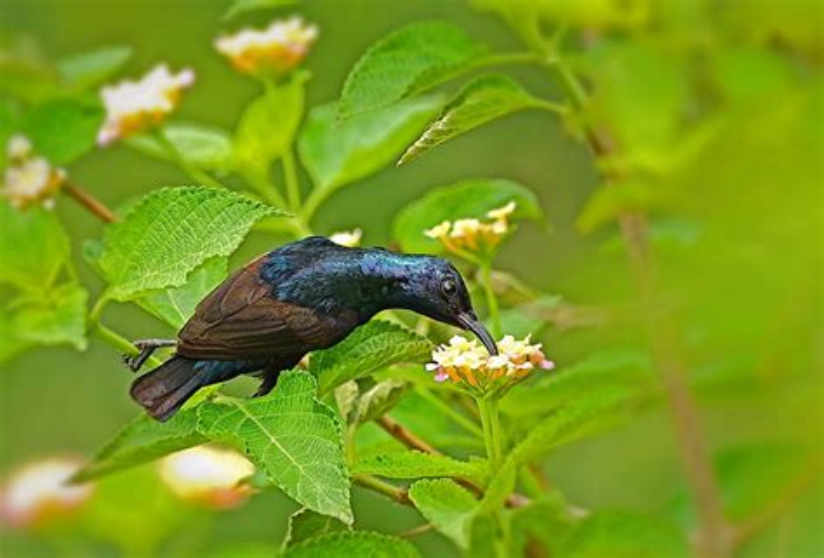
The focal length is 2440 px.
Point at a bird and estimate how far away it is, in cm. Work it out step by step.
Position in the image: (298, 317)
Endpoints: (131, 365), (454, 268)
Size in the image = √((454 − 131)² + (365 − 268)²) = 337 px
Actual size ≈ 8.9 cm
Distance from the camera = focal length × actual size / size in the image = 2440 × 8.9 / 337 = 64.4 cm
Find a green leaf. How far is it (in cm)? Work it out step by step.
Position in the image: (174, 237)
Endpoints: (103, 272), (254, 200)
Size in the image = √((254 − 103)² + (272 − 200)²) = 167 px
Actual size ≈ 4.5 cm
Distance from the camera = focal length × actual size / size in the image = 2440 × 4.5 / 167 = 65.7 cm
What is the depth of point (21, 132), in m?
0.856
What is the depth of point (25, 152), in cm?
83.9
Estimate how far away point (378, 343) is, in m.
0.653
